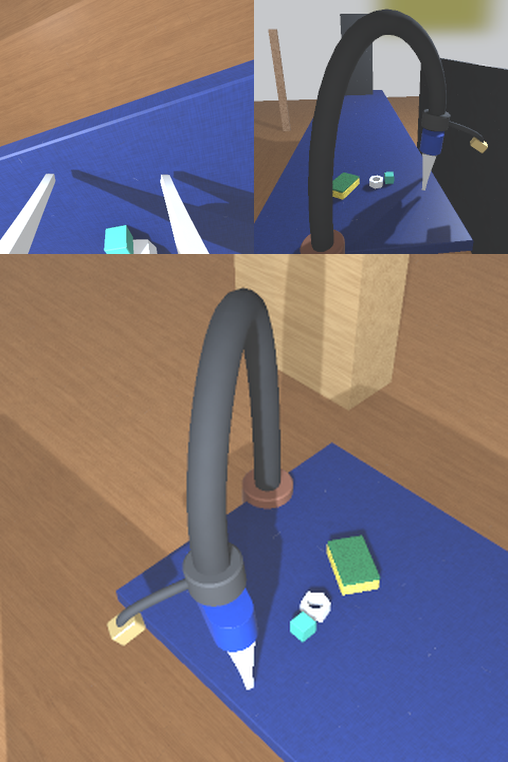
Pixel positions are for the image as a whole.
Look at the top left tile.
[INFO] up-down alignment to the block seen at (118, 240), tool frame: 0.096 m down
[INFO] side shift to align with the block seen at (118, 240): 0.011 m right
[INFO] the block seen at (118, 240) ahead of fingertips along the approach axis: 0.005 m
